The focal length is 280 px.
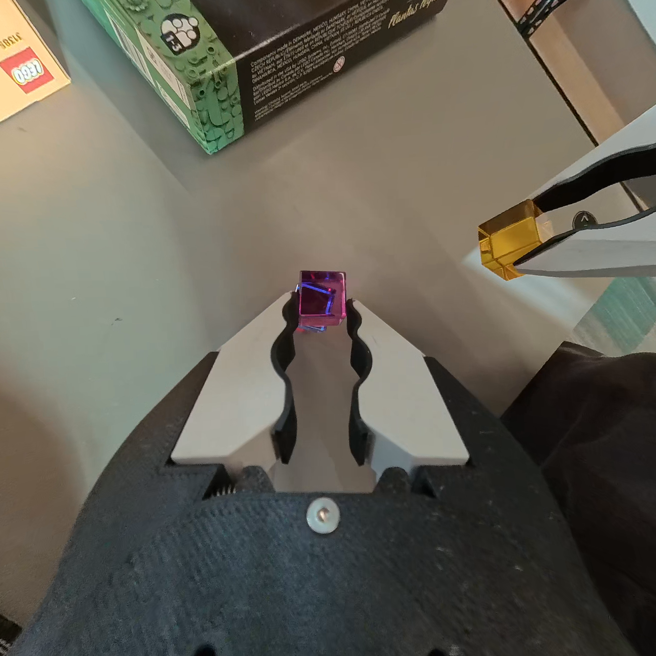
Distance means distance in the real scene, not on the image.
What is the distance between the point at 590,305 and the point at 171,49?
15.68 inches

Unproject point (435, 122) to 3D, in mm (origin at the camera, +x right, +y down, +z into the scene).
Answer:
(99, -189, 253)

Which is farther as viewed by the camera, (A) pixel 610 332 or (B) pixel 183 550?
(A) pixel 610 332

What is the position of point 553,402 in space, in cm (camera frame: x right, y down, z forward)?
(18.8, 6.3, 22.9)

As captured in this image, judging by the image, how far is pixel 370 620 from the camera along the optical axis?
0.128ft

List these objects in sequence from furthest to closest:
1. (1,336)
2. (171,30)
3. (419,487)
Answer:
(1,336) > (171,30) > (419,487)

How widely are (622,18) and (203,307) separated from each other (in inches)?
86.42

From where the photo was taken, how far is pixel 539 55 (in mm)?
1110

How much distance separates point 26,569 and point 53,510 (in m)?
0.035

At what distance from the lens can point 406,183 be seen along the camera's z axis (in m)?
0.243

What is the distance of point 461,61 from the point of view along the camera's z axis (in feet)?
0.865

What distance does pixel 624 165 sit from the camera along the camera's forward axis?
0.358 ft

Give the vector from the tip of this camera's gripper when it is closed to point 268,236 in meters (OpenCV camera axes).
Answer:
(-0.046, -0.056, 0.060)

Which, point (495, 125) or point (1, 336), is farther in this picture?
point (495, 125)

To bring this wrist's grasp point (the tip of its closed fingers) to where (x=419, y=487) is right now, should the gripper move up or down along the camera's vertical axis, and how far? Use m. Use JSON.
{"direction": "down", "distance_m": 0.052}

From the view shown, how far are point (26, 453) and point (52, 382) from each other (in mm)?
44

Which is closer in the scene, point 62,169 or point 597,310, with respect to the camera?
point 62,169

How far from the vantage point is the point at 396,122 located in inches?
9.59

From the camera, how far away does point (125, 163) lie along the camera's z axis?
0.631 feet

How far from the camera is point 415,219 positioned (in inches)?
9.54

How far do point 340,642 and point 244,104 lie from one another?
24.9 centimetres

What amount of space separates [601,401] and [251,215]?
0.295 metres

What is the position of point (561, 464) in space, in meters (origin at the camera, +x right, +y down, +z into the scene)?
(0.168, 0.098, 0.198)

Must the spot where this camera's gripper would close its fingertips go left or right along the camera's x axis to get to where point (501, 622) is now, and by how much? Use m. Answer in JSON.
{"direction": "right", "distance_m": 0.025}

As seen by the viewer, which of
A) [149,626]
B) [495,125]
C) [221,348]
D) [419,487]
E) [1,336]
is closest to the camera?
[149,626]

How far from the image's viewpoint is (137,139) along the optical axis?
7.67 inches

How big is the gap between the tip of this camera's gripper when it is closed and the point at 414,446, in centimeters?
9.9
